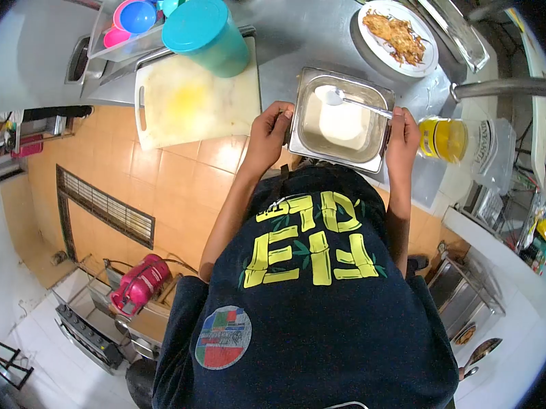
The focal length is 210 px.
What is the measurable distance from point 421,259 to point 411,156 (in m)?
1.497

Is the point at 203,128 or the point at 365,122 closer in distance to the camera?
the point at 365,122

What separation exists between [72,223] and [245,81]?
8.269 ft

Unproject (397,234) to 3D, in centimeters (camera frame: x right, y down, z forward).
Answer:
(22.5, 5.2, 32.5)

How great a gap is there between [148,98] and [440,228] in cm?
193.1

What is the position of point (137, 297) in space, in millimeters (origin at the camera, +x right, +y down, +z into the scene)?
(-1014, 704, 1226)

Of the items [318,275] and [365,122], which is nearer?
[318,275]

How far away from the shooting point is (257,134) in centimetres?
33.6

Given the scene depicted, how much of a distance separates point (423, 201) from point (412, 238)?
1.193 metres

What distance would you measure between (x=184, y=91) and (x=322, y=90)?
0.319m

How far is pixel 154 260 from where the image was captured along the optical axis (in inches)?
59.16

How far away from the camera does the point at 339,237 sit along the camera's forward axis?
27.1 centimetres

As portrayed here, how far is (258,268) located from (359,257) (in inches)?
5.24

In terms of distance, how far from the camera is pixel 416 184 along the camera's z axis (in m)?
0.435

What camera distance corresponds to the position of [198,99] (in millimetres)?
423

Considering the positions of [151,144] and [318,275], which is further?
[151,144]

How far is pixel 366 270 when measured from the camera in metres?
0.224

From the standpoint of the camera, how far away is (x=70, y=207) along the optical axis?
1.488 metres

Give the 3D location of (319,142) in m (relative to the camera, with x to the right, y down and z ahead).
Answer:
(0.099, -0.132, 0.423)

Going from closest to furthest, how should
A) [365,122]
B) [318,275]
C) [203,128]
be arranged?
1. [318,275]
2. [365,122]
3. [203,128]

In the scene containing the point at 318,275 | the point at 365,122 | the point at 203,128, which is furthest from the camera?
the point at 203,128

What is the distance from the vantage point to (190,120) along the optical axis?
0.439 metres

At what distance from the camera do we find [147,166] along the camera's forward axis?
1373 millimetres
